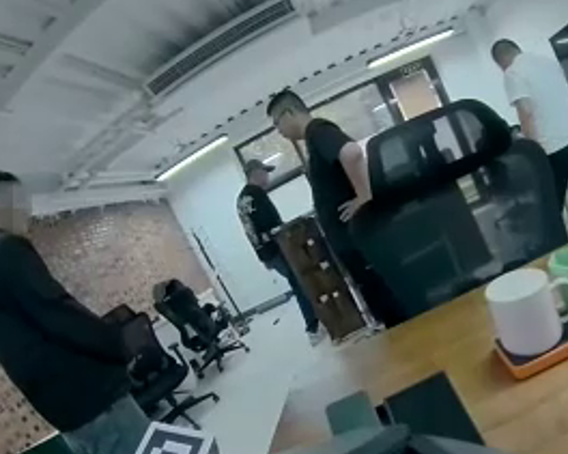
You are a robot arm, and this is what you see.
The photo places the spot at pixel 188,9 at a depth of 236 centimetres.
The spot at pixel 237,65 and the spot at pixel 229,338 sit about 283 centimetres from each other.
From the camera's viewpoint, the closer of the spot at pixel 229,338 and the spot at pixel 138,321 is the spot at pixel 138,321.
The spot at pixel 564,304 and the spot at pixel 237,65 differ in depth, and the closer of them is the spot at pixel 564,304.
The spot at pixel 388,106 lies at roughly 411 centimetres from the camera.
